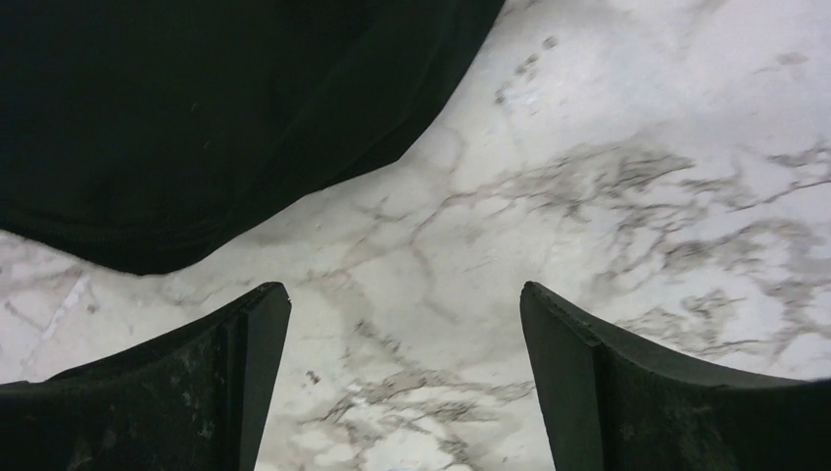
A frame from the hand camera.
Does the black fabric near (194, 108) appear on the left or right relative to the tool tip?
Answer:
left
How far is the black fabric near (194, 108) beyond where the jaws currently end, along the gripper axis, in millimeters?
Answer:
68 mm
